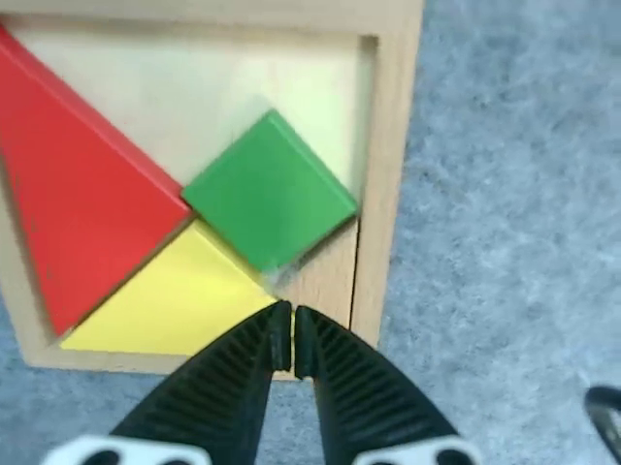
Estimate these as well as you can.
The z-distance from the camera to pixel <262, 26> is 0.105 meters.
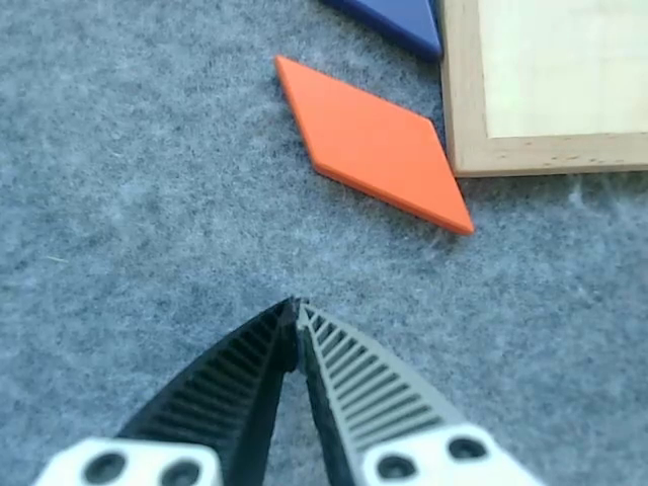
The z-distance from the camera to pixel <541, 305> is 0.130 meters.
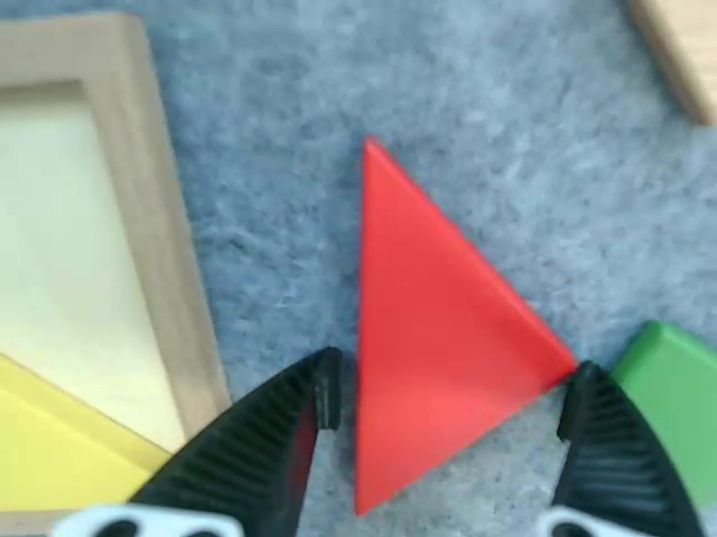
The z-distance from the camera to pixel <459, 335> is 0.104 meters.
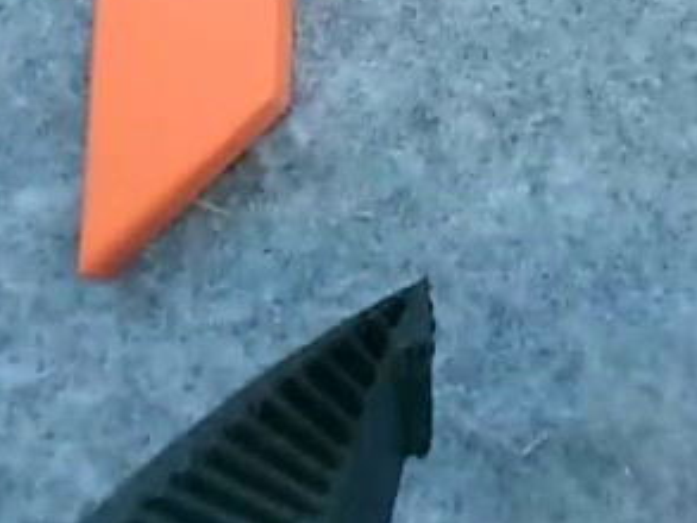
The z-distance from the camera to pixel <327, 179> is 0.144 meters.
